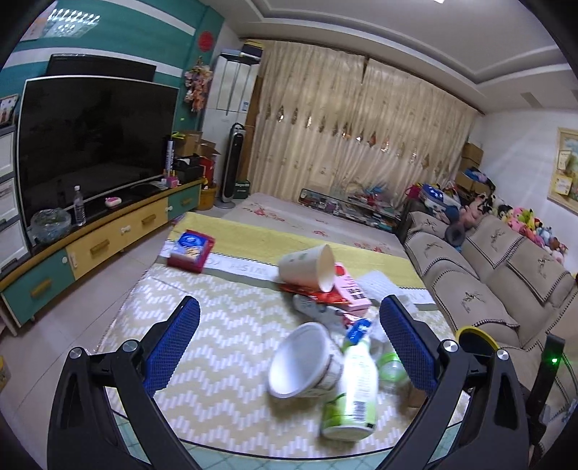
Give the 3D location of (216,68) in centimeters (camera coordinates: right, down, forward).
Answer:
(-78.6, -188.8, 184.4)

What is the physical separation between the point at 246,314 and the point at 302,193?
2.52 meters

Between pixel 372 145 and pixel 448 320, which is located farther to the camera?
pixel 372 145

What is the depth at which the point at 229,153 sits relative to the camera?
2.24m

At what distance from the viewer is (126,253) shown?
1.33m

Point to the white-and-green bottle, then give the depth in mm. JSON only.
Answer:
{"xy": [356, 380], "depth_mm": 198}

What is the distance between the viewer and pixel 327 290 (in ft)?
1.17

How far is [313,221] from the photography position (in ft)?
7.25

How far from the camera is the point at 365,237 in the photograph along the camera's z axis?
2.13 metres

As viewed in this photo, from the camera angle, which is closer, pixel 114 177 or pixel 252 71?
pixel 114 177

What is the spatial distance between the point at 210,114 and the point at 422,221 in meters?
2.56

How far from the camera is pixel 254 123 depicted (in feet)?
8.49

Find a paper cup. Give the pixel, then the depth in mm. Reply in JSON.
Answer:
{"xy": [309, 268], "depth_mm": 346}

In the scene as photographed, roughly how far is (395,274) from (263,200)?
83.52 inches

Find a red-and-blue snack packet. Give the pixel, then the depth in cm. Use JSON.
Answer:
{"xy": [192, 250], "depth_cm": 37.6}

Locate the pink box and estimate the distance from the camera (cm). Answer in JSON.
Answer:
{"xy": [352, 289], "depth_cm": 37.1}

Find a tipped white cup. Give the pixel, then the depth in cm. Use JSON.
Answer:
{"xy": [303, 362], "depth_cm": 21.5}

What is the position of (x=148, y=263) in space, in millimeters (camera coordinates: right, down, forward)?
(-971, 172, 1338)

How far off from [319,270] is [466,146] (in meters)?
3.15

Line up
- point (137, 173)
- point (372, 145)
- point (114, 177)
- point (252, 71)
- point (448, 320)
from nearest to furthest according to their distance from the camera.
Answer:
point (448, 320) < point (114, 177) < point (137, 173) < point (252, 71) < point (372, 145)

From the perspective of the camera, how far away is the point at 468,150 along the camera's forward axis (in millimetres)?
2000

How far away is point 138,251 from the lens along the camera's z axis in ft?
4.59
